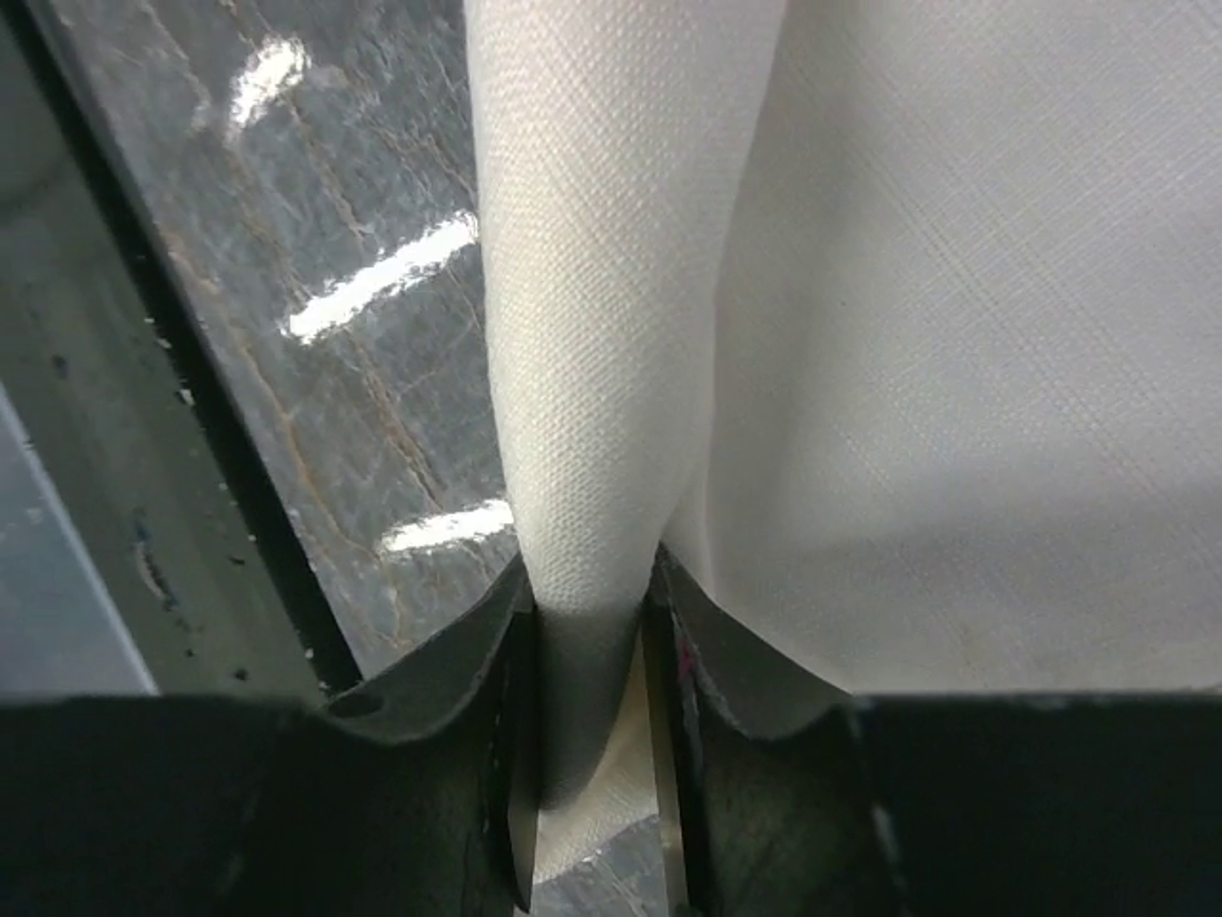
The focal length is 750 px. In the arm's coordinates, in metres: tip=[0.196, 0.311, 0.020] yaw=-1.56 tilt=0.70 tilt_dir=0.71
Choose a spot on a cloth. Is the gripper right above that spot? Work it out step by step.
Cloth: pixel (854, 276)
Spot straight below the gripper: (625, 540)
Error right in the picture ≈ 0.042 m
Error up in the picture ≈ 0.058 m
Picture right, in the arm's axes = (cos(yaw), sin(yaw)) = (cos(-1.56), sin(-1.56)) = (0.011, -1.000)
Picture up, in the arm's axes = (-sin(yaw), cos(yaw)) = (1.000, 0.011)
Move = error right × picture right + error up × picture up = 0.042 × (0.011, -1.000) + 0.058 × (1.000, 0.011) = (0.058, -0.041) m
Target = tip + move = (0.196, 0.311) + (0.058, -0.041) = (0.254, 0.270) m
Length of the move = √(0.058² + (-0.041)²) = 0.071 m
Lined up (within 0.02 m)? 0.071 ≥ 0.02, so no
